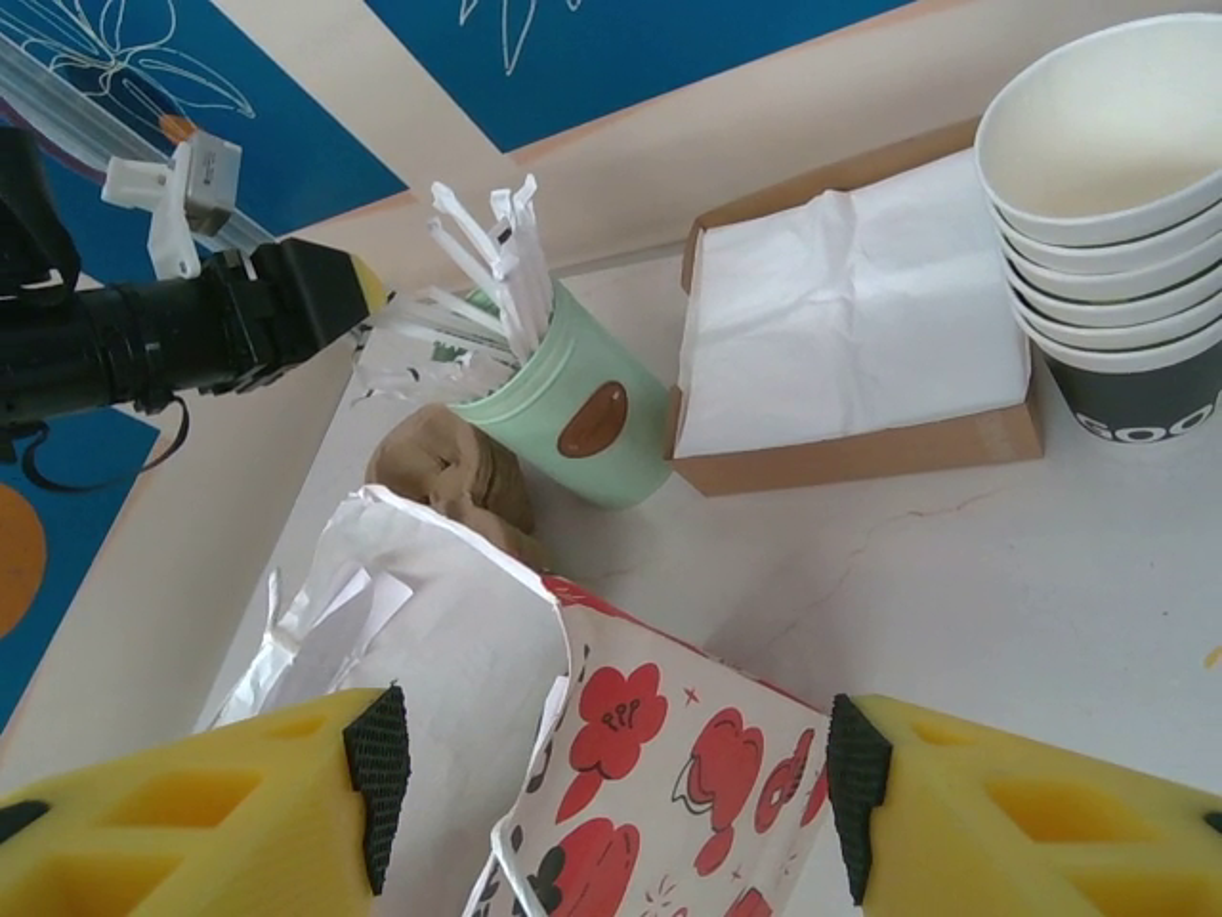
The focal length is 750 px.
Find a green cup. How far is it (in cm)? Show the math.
Pixel: (566, 390)
Endpoints: (539, 465), (632, 356)
Apparent size = √((632 - 539)² + (465 - 356)²) = 143 px
Actual size ≈ 9.4 cm
Depth = focal length · actual size / apparent size = 750 · 9.4 / 143 = 49.3 cm
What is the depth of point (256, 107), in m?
0.66
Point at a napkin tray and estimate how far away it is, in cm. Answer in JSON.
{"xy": [860, 304], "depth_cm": 45.6}
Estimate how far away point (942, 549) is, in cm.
40.6
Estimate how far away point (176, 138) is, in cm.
73.3
